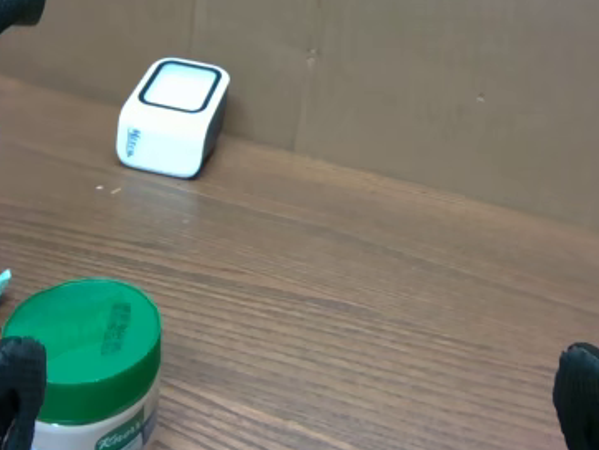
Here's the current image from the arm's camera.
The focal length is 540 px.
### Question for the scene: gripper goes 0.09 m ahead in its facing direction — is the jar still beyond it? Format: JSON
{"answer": true}

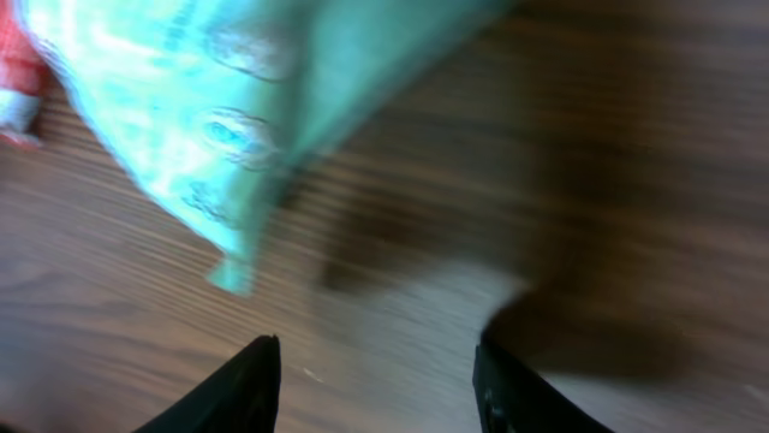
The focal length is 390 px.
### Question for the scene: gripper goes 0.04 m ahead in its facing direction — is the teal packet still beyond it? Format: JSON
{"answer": false}

